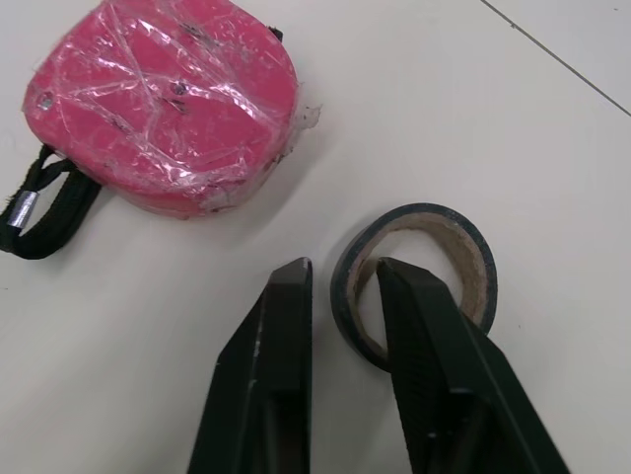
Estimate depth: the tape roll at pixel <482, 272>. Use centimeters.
approx. 10 centimeters
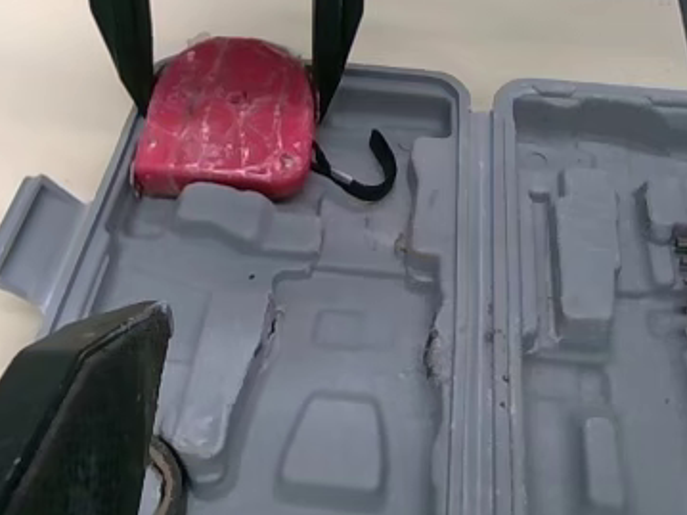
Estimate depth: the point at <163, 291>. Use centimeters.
approx. 23 centimeters
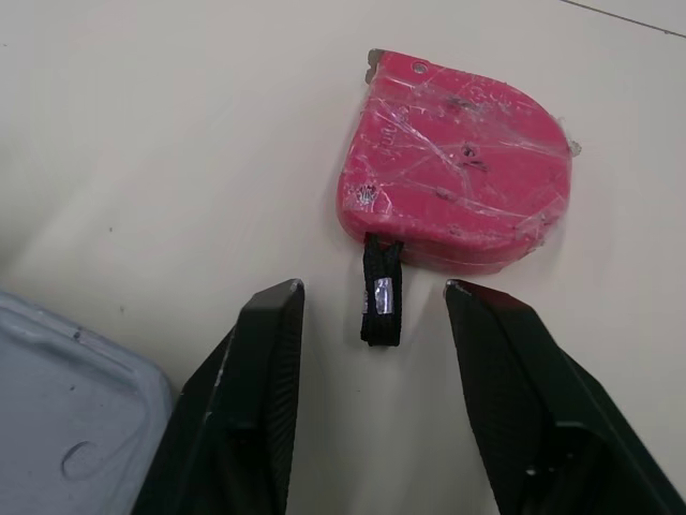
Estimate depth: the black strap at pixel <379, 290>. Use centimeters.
approx. 10 centimeters
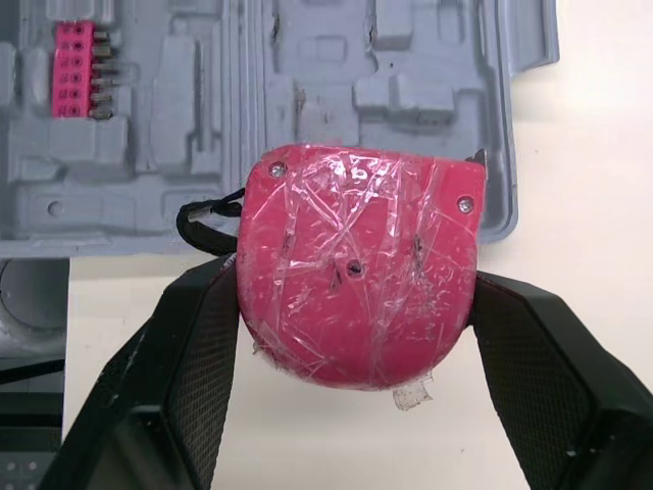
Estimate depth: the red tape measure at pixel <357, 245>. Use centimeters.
approx. 9 centimeters
